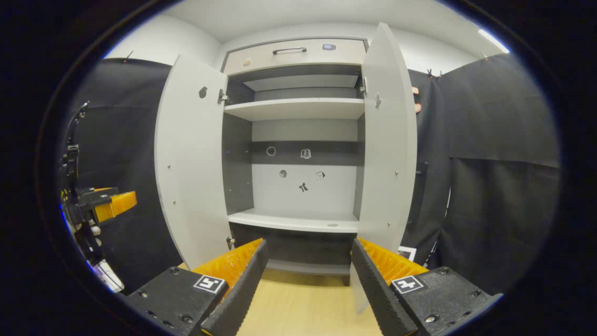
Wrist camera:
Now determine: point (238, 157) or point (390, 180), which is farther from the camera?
point (238, 157)
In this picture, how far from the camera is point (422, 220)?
around 89.3 cm
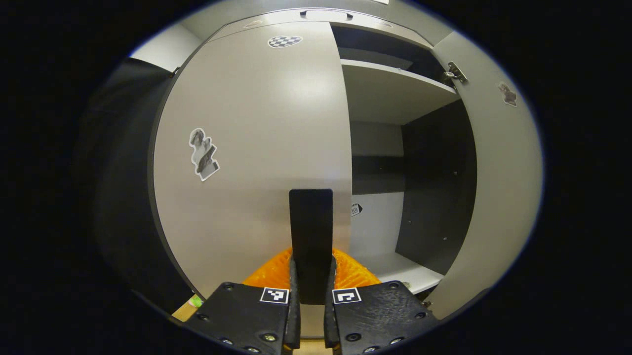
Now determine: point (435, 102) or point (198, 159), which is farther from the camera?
point (435, 102)
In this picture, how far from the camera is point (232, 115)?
around 13.4 cm
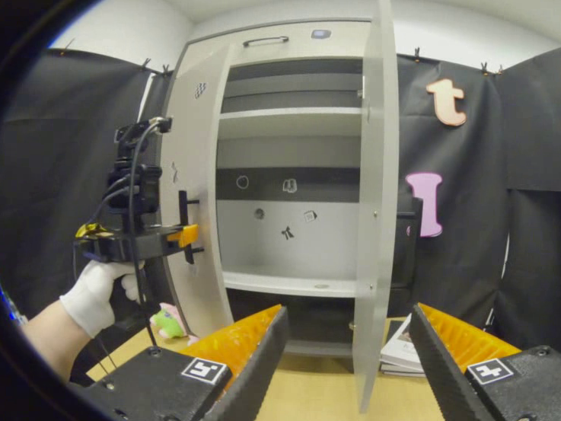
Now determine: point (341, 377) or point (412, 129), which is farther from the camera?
point (412, 129)
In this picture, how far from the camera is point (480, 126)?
around 80.7 cm
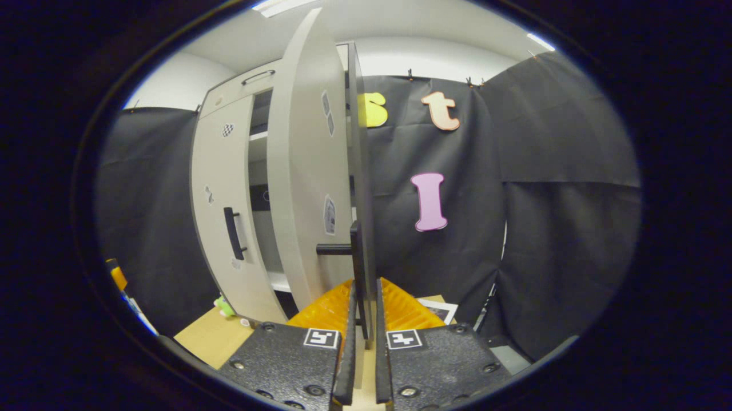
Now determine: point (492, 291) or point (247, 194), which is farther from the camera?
point (492, 291)
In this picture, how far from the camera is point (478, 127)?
around 81.9 cm
